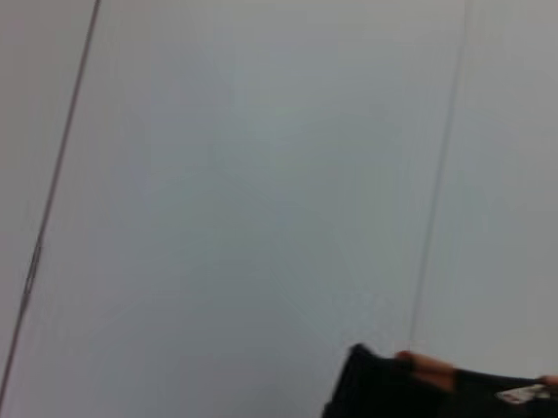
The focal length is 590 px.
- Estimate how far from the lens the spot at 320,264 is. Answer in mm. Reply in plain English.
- The spot at 320,264 appears at a camera distance of 512 millimeters.
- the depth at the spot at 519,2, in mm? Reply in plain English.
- From where the picture was taken, the spot at 519,2 is about 646 millimeters away.
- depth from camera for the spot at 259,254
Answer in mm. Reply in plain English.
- Judging by eye, the spot at 259,254 is 479 millimeters from the camera.
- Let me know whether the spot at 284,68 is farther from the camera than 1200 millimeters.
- Nope
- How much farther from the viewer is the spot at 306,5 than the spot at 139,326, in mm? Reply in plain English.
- Depth-wise, the spot at 306,5 exceeds the spot at 139,326 by 78 millimeters.
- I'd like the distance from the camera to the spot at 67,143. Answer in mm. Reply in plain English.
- The photo places the spot at 67,143 at a depth of 402 millimeters.
